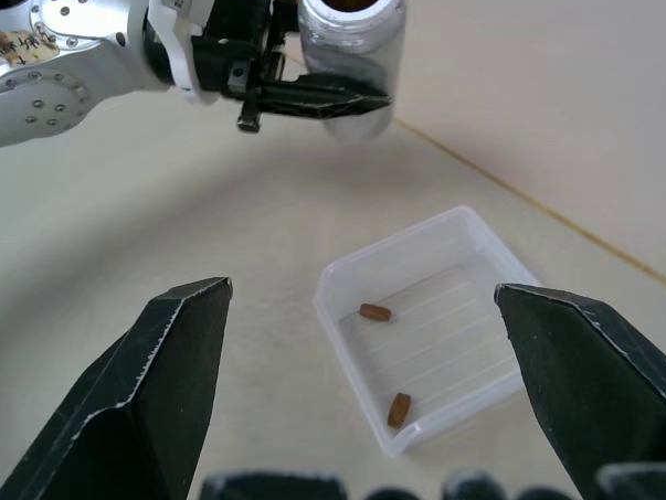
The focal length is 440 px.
Between pixel x=631, y=334 and the box at x=429, y=319, the object deeper in the scene is the box at x=429, y=319.
Between pixel x=339, y=137 and pixel x=468, y=418, the object deeper in the scene is pixel x=339, y=137.
Between pixel x=166, y=33 and pixel x=603, y=277, the object deeper in the scene is pixel x=603, y=277.
Between pixel x=99, y=32 and pixel x=645, y=392, the object deeper in the scene is pixel x=99, y=32.
